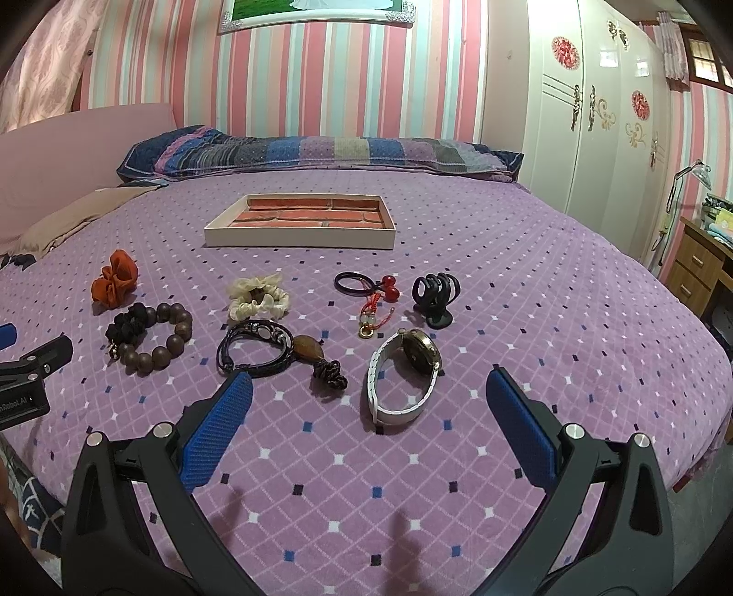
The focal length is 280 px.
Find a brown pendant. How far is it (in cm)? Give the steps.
Position in the image: (306, 348)
Edges: (293, 349), (322, 349)
Apparent size = 322 - 293 = 29 px
Real size ≈ 2.5 cm
Distance from the camera = focal length · real size / apparent size = 280 · 2.5 / 29 = 24.1 cm
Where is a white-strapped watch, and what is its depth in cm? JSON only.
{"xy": [423, 355], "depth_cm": 21.7}
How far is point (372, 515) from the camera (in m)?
0.140
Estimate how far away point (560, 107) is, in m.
1.029
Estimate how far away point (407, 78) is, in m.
1.472
